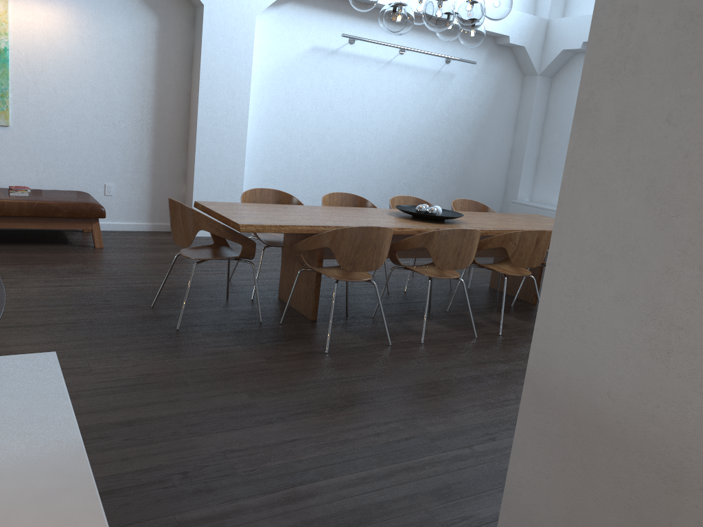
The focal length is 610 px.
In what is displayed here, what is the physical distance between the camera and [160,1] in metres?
6.60

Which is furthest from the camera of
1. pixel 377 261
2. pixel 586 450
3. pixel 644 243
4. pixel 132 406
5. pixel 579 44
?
pixel 579 44

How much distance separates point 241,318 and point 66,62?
12.3ft

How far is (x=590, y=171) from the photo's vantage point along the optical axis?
1.66 meters

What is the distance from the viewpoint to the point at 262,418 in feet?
9.73

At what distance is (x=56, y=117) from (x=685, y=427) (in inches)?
257

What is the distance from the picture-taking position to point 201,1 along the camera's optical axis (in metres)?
6.52

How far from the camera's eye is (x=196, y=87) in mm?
6829

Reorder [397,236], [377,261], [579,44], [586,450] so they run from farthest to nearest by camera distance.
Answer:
1. [579,44]
2. [397,236]
3. [377,261]
4. [586,450]

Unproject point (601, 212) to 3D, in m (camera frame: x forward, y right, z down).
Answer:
(1.63, 0.67, -0.14)

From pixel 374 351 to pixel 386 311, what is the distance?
98 cm

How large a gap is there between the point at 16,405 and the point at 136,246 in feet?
17.9

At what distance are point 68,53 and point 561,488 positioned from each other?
638cm

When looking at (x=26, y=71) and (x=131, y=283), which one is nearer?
(x=131, y=283)

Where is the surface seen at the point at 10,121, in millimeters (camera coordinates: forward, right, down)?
(6151, -3444, -1439)

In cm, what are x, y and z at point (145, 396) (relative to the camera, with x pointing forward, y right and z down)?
(305, -103, 67)

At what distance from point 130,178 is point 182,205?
129 inches

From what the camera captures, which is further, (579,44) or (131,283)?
(579,44)

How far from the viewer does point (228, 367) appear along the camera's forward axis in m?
3.52

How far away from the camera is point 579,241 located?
1.69 m

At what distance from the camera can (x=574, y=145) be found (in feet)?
5.57

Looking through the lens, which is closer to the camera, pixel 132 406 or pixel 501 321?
pixel 132 406

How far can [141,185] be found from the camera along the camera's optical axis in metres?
6.96
